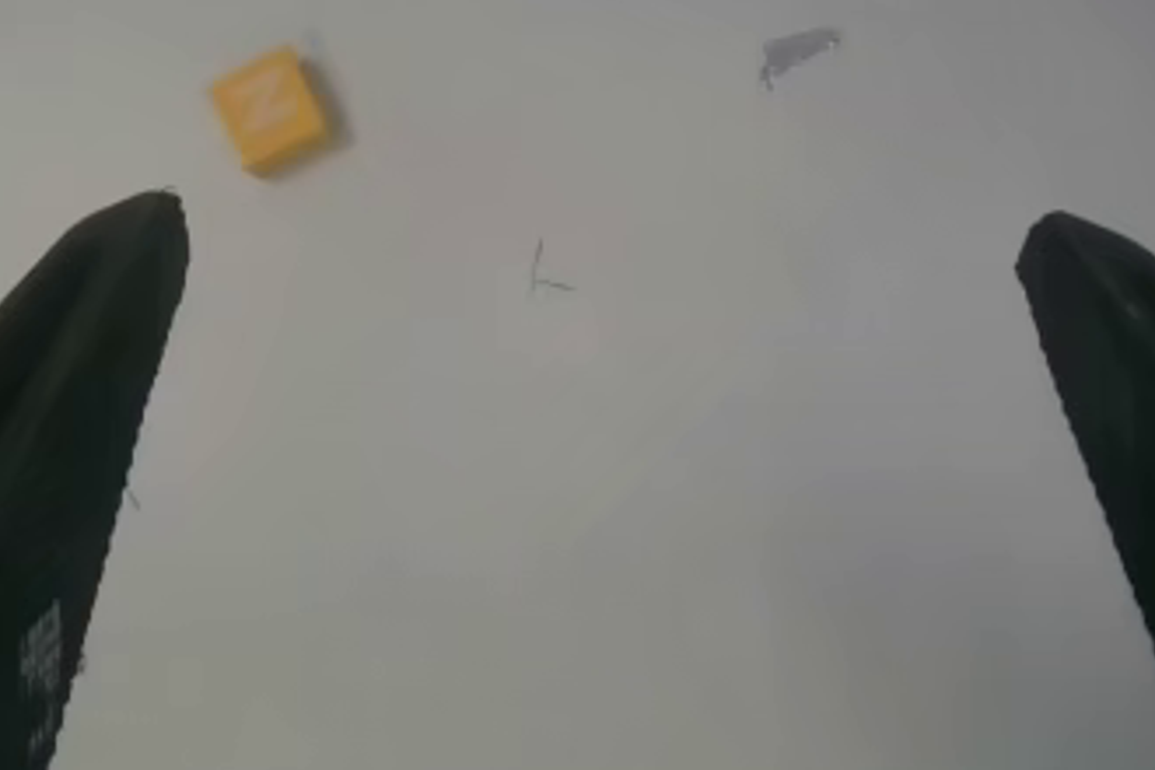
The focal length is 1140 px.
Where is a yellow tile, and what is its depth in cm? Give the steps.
Pixel: (271, 110)
Endpoints: (250, 59), (300, 159)
Size in the image = sqrt((300 - 250)**2 + (159 - 59)**2) = 112 px
Physical size ~ 3.4 cm
Depth = focal length * physical size / size in the image = 1140 * 3.4 / 112 = 34.6 cm
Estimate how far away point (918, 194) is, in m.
0.353
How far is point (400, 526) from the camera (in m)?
0.348
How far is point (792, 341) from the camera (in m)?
0.349
